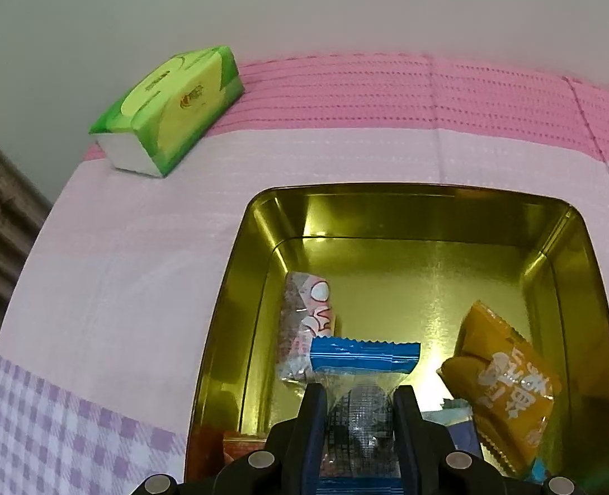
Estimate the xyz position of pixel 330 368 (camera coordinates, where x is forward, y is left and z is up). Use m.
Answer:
(0.120, -0.009, -0.044)

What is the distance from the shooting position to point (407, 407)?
0.092 m

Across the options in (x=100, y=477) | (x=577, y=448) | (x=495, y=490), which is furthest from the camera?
(x=100, y=477)

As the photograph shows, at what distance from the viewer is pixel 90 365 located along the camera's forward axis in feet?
0.668

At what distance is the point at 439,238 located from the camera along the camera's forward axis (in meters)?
0.192

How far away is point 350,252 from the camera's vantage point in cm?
20.2

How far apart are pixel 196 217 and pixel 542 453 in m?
0.269

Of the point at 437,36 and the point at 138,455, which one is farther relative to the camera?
the point at 437,36

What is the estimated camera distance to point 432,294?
17.7 cm

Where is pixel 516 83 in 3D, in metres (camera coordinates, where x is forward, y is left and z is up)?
(0.275, -0.204, 0.180)

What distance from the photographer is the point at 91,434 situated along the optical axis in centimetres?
17.4

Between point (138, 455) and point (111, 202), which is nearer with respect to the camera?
point (138, 455)

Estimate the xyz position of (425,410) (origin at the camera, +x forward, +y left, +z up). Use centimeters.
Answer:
(14.4, -5.7, -7.7)

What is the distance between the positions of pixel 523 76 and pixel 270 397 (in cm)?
37.8

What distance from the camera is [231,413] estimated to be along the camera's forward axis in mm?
149

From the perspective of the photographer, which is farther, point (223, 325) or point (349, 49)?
point (349, 49)

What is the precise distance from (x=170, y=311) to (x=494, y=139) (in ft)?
0.886

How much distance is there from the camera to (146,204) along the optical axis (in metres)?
0.279

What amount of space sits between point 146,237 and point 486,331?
9.65 inches

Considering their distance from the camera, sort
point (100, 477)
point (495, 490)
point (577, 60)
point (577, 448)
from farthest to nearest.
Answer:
point (577, 60), point (100, 477), point (577, 448), point (495, 490)

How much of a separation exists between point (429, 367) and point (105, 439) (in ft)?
0.673

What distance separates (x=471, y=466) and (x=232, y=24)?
452 millimetres

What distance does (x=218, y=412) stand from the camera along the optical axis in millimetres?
138
